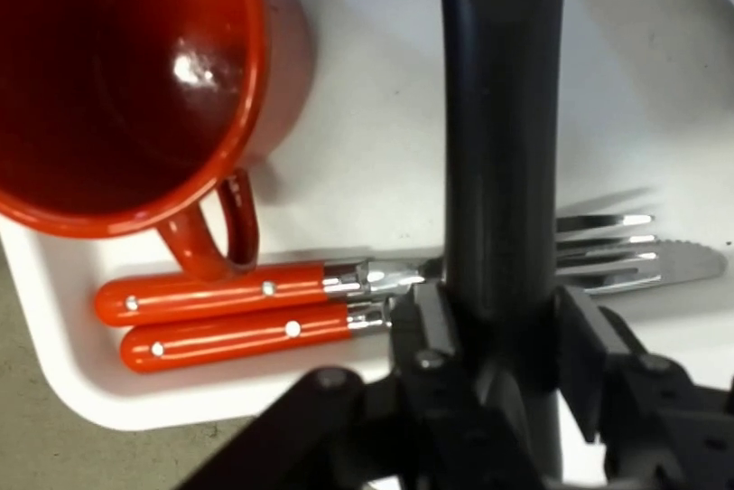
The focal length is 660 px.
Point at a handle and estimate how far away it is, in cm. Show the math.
Location: (172, 346)
Opposite edges: (120, 353), (348, 324)
Span in the image = sqrt((348 - 120)^2 + (353 - 324)^2) = 230 px
Actual span: about 8.5 cm
Depth = focal length * actual span / span in the image = 660 * 8.5 / 230 = 24.4 cm
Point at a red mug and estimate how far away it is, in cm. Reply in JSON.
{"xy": [100, 59], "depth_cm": 23.0}
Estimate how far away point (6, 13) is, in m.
0.18
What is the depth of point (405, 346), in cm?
14.3
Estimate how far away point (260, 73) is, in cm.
14.5
